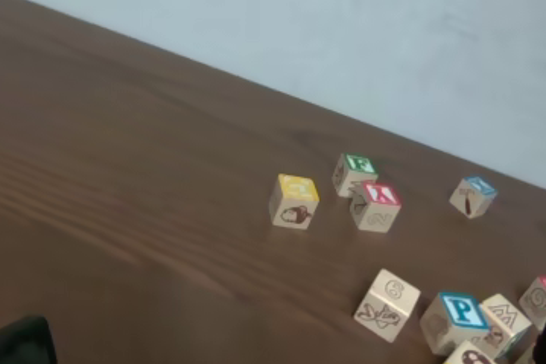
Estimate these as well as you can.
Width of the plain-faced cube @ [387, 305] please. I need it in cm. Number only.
2.9
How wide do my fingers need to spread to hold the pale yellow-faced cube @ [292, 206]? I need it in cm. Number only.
3.6
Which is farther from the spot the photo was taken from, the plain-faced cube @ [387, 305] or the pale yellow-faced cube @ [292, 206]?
pale yellow-faced cube
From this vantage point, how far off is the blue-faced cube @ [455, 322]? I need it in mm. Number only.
320
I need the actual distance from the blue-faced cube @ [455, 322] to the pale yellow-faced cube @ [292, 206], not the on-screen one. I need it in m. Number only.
0.143
